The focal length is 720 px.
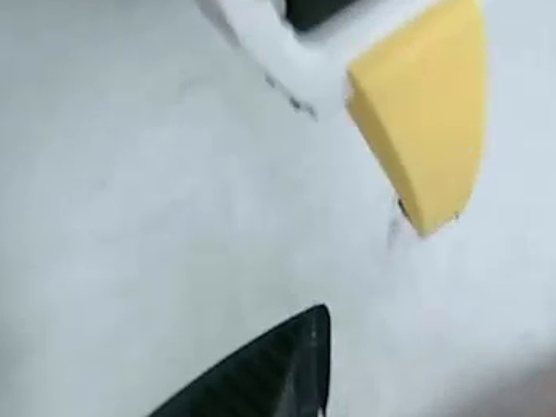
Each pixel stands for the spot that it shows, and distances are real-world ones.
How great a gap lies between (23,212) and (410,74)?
0.870 feet

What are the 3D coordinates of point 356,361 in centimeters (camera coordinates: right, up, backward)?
(3.5, -6.9, -32.3)

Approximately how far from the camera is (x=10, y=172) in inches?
13.99

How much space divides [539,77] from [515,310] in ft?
0.592

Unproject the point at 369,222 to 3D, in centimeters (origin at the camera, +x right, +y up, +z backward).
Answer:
(4.7, -0.7, -36.8)

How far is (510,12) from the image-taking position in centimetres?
49.0

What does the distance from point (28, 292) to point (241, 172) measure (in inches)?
4.44

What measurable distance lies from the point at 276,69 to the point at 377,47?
0.64 inches

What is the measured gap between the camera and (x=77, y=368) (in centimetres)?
31.2

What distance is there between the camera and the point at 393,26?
0.369ft

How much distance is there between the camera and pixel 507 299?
1.163 feet

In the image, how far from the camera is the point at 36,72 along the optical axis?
1.279 ft

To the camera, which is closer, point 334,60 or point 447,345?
point 334,60

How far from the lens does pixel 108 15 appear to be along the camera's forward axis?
42.1 cm

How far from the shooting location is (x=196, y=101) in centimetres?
39.5

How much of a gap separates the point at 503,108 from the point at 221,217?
0.644 feet

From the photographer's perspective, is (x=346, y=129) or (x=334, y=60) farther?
(x=346, y=129)

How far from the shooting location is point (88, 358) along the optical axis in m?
0.315

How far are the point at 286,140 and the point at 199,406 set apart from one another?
29.3cm

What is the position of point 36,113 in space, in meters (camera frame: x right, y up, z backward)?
(-0.116, 0.046, -0.376)
